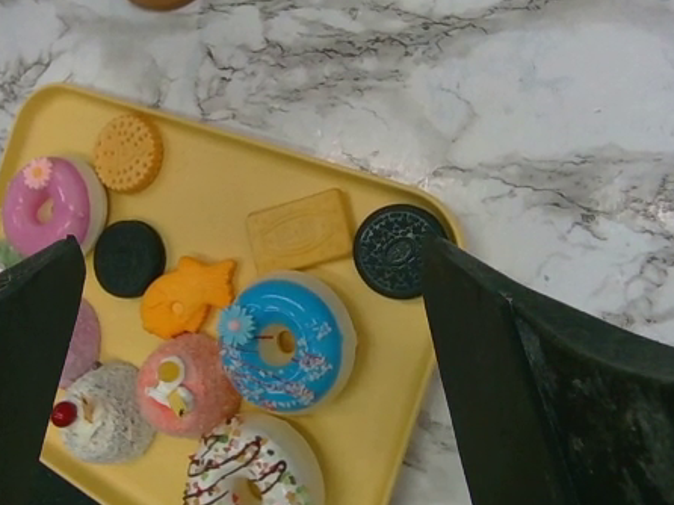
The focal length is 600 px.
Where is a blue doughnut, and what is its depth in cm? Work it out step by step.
Pixel: (289, 301)
Edge pixels: (255, 285), (320, 405)
Size in the image = √((320 − 255)² + (405 − 285)²) = 136 px
Real size ≈ 6.3 cm
Depth = focal length × real size / size in the image = 600 × 6.3 / 136 = 27.8 cm
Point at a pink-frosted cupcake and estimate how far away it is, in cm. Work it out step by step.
Pixel: (185, 392)
Edge pixels: (164, 344), (203, 433)
Size in the image = √((203 − 164)² + (433 − 344)²) = 97 px
Real size ≈ 4.9 cm
Depth = focal length × real size / size in the image = 600 × 4.9 / 97 = 30.3 cm
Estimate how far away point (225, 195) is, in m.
0.340
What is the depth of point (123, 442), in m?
0.319
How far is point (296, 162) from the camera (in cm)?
32.3
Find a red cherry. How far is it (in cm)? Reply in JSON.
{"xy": [67, 410], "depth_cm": 31.8}
